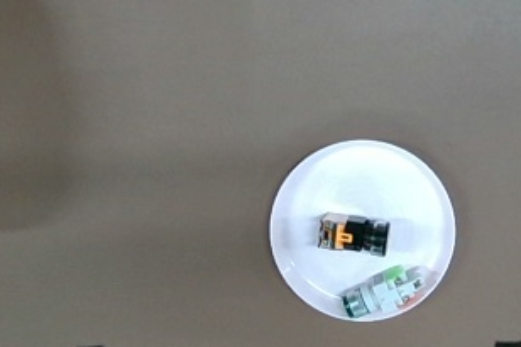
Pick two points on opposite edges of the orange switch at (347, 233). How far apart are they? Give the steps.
True span ~ 6.9 cm
Opposite edges: (318, 229), (388, 239)
Span in the image = sqrt((388 - 318)**2 + (239 - 229)**2) = 71 px
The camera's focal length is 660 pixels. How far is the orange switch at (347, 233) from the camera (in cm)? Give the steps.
Distance = focal length * true span / span in the image = 660 * 6.9 / 71 = 64.1 cm
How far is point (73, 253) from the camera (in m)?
0.68
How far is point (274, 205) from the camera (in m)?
0.65
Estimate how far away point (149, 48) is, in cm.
65.6
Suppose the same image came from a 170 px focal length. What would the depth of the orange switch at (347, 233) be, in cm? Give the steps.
Distance = focal length * true span / span in the image = 170 * 6.9 / 71 = 16.5 cm
